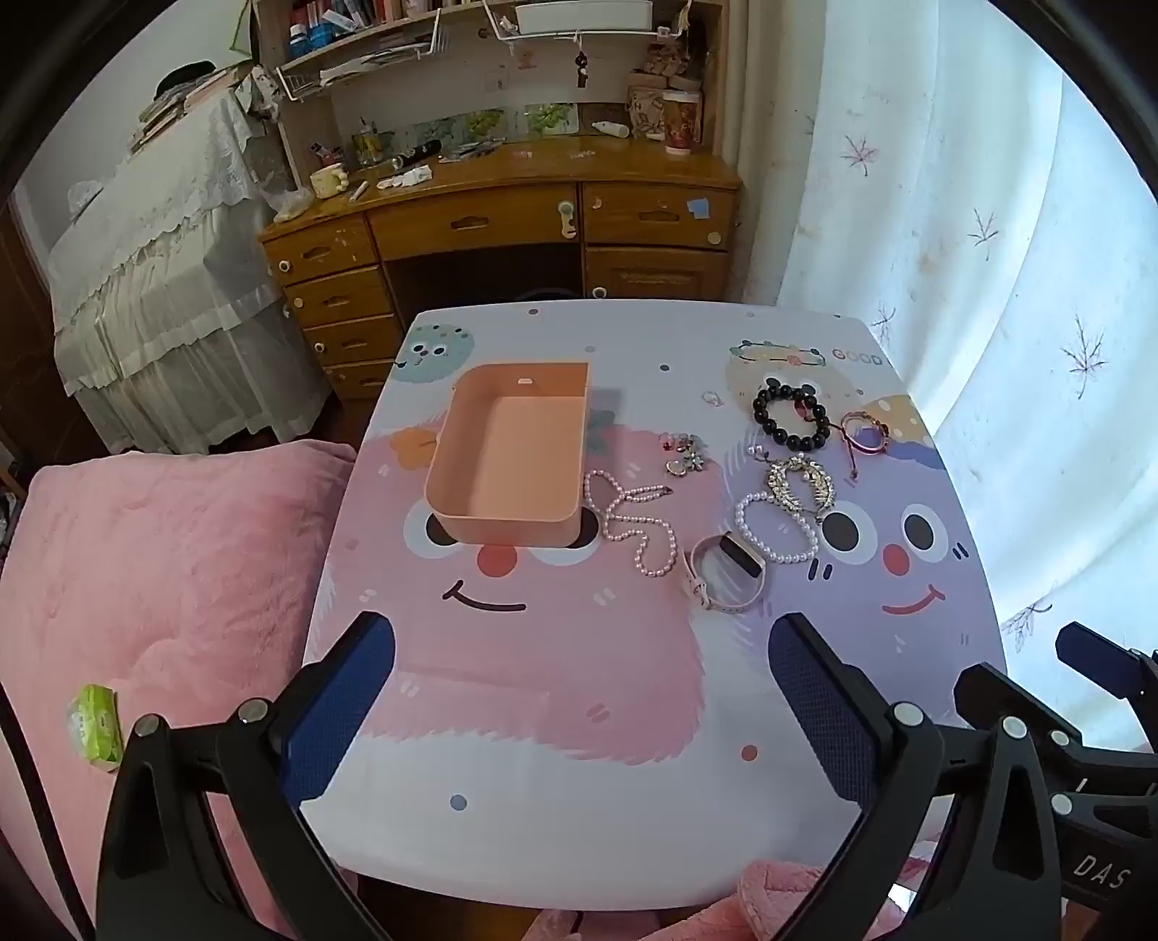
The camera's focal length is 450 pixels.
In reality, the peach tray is 0.135m wide.
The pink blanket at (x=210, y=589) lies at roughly 0.482m from the camera.
